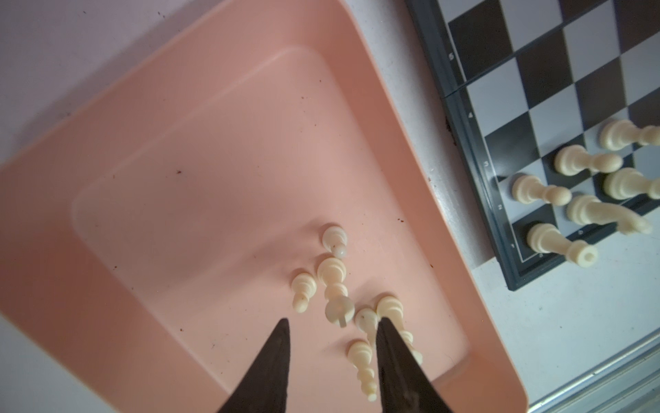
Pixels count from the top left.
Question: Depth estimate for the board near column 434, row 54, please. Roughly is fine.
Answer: ~11cm

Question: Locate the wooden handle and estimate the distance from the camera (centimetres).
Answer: wooden handle not visible

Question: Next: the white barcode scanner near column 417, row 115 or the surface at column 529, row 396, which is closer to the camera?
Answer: white barcode scanner not found

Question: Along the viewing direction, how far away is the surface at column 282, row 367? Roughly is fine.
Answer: ~8cm

